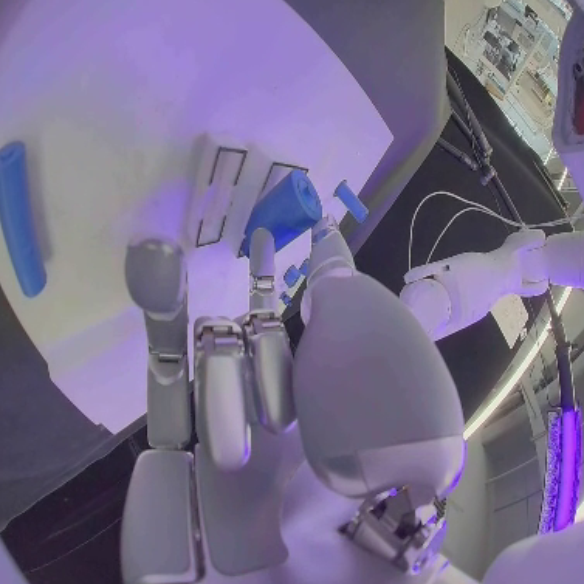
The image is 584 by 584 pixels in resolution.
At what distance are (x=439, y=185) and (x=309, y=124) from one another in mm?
666

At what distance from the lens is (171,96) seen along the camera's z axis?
0.215ft

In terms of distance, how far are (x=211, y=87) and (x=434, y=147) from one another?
2.449ft

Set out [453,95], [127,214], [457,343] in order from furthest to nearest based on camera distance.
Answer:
[457,343]
[453,95]
[127,214]

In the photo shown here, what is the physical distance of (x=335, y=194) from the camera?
0.777ft

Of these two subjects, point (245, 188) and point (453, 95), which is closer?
point (245, 188)

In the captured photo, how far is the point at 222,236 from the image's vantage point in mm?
141

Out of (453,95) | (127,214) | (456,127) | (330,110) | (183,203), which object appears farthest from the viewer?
(456,127)

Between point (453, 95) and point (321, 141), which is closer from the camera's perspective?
point (321, 141)

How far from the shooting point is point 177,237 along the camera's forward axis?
122 mm

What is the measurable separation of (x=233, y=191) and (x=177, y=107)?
5.2 centimetres

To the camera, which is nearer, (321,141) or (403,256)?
(321,141)

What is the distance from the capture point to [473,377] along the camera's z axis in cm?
80.7

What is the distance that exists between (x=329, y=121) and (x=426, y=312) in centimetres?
26.1

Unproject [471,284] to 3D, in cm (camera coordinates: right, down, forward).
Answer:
(30.5, -1.1, 27.3)

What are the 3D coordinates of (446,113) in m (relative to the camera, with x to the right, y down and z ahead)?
(0.422, -0.398, 0.394)

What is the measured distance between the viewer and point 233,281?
0.213 m

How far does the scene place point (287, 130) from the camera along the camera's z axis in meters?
0.128

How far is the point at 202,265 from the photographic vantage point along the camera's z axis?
16.0 cm

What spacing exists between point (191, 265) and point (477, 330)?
1226 millimetres

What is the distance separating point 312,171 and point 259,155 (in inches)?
3.18

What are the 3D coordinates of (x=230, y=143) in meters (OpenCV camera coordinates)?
(-0.036, -0.068, 0.104)

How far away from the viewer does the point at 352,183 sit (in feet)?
0.878
